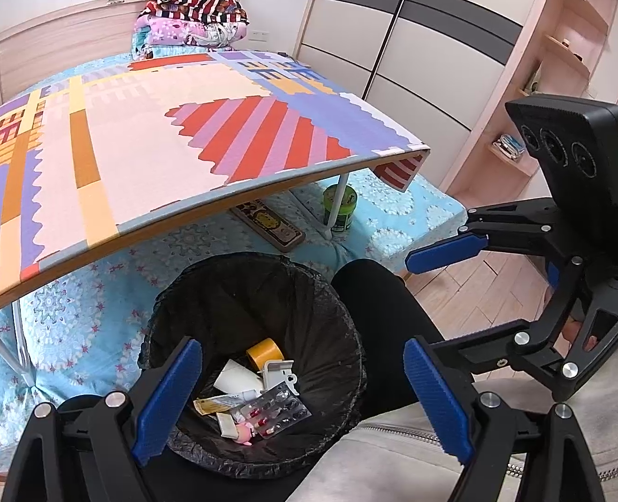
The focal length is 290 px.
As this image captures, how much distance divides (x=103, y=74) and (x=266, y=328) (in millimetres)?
557

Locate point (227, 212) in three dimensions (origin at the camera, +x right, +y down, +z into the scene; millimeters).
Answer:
(-173, -83, 591)

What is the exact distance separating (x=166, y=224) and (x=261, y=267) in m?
0.147

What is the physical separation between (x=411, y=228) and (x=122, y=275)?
694mm

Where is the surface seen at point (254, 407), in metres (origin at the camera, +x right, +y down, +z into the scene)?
(-0.074, 0.215, 0.350)

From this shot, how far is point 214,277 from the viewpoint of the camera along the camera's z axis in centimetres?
31.3

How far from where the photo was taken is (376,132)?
42.0cm

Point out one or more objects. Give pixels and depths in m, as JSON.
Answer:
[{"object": "colourful patchwork-topped folding table", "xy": [118, 140], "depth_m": 0.249}, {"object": "blue-quilted bed", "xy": [75, 319], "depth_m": 0.345}]

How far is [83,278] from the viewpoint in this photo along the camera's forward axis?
15.29 inches

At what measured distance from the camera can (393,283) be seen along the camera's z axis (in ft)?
1.519

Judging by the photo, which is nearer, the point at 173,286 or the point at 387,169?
the point at 173,286

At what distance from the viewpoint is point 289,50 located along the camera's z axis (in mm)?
2100

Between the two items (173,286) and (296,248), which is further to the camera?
(296,248)

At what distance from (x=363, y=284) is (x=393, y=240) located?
0.282 meters

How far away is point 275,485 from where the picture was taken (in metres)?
0.201

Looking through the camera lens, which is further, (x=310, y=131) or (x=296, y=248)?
(x=296, y=248)

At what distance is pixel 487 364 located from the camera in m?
0.100

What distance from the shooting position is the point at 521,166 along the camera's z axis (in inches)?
59.33
